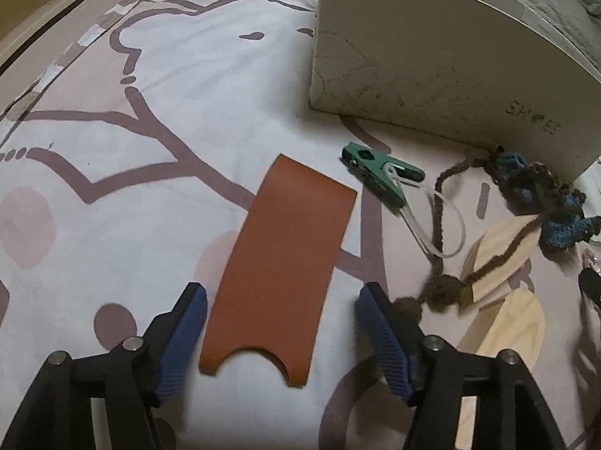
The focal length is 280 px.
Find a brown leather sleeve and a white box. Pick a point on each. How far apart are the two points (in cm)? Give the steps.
Brown leather sleeve: pixel (269, 301), depth ≈ 11.0 cm
White box: pixel (419, 44), depth ≈ 12.8 cm
Gap across the image ≈ 16.1 cm
Depth gap = 12.8 − 11.0 = 1.8 cm
Distance = √(gap across the image² + depth gap²) = √(16.1² + 1.8²) = 16.2 cm
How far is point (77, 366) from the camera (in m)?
0.06
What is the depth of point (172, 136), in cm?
16.3
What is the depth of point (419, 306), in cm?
11.8
